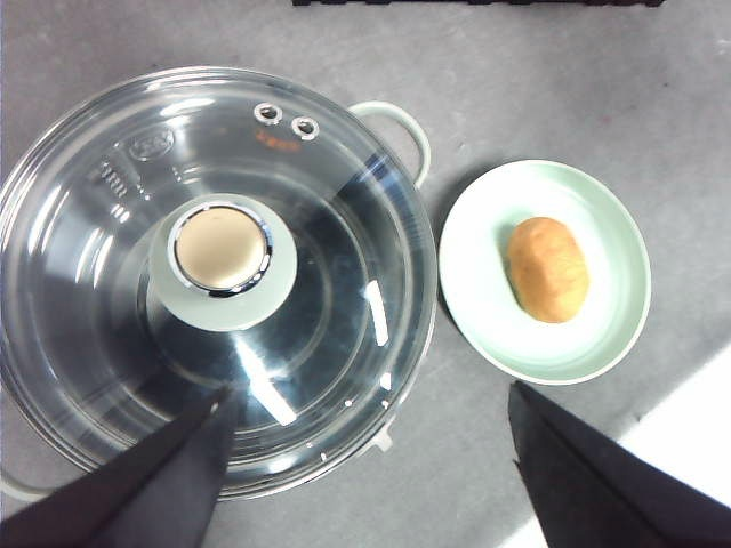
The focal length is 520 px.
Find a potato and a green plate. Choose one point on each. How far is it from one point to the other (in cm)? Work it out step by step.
Potato: at (549, 274), depth ≈ 43.5 cm
Green plate: at (569, 353), depth ≈ 47.4 cm
Difference in the image plane ≈ 7.8 cm
Depth difference = 47.4 − 43.5 = 3.9 cm
Straight-line distance = √(difference in the image plane² + depth difference²) = √(7.8² + 3.9²) = 8.7 cm
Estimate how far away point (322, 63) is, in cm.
48.5
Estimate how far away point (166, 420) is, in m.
0.35
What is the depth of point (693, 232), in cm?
53.5
